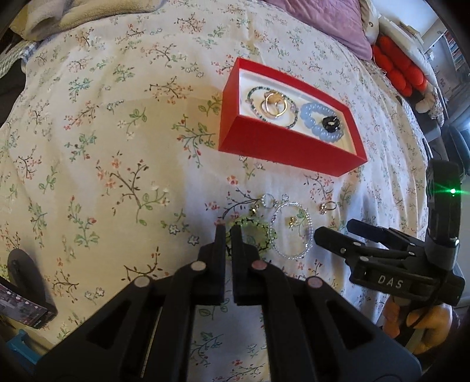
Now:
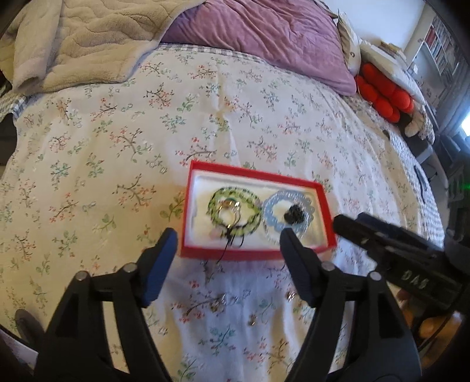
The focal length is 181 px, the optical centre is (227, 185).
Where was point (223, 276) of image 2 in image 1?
[264, 174]
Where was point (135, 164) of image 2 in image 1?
[170, 69]
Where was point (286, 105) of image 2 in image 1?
[309, 48]
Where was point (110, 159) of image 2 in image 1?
[141, 65]
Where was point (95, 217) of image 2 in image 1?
[122, 113]
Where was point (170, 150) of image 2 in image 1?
[206, 61]
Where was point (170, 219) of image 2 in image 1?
[208, 114]
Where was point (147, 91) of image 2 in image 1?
[177, 18]
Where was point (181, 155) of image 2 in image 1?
[217, 66]
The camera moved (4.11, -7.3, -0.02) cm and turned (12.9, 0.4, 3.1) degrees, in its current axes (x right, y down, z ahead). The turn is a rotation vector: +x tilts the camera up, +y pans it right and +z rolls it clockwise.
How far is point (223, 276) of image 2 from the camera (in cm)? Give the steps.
In image 1: (264, 174)
Lens distortion: too large to triangulate
Depth ≈ 18.5 cm
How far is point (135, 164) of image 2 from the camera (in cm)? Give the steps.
In image 1: (170, 69)
Lens distortion: too large to triangulate
Depth ≈ 22.3 cm
